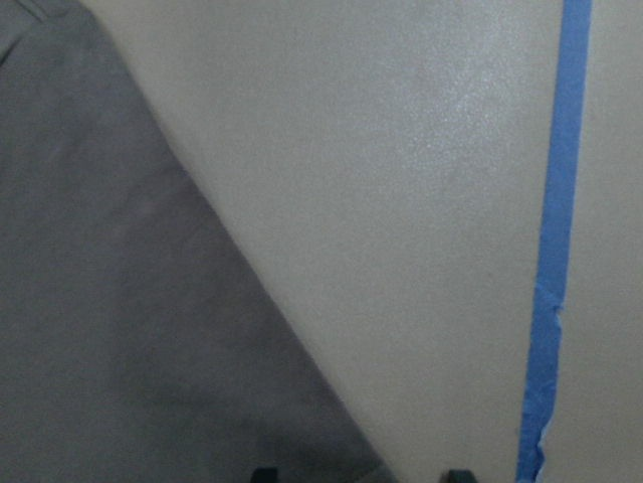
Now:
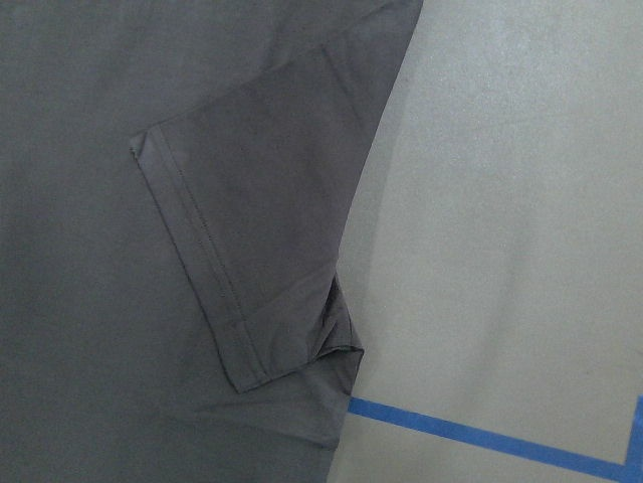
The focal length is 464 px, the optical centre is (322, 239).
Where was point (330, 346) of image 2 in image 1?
out of view
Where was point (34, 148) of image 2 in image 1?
out of view
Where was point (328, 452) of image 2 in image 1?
out of view
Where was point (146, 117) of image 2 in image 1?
out of view
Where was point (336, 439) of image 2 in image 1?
out of view
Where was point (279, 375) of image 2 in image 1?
out of view
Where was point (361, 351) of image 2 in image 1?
out of view
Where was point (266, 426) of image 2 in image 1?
out of view
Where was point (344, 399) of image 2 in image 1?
out of view
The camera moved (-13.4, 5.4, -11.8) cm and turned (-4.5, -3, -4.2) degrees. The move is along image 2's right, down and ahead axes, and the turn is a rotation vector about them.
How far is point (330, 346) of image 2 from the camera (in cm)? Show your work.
Same point in image 1: out of view, so can't triangulate
Estimated depth ~ 27.6 cm
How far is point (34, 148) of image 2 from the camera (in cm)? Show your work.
Same point in image 1: out of view, so can't triangulate
Estimated depth ~ 30.9 cm
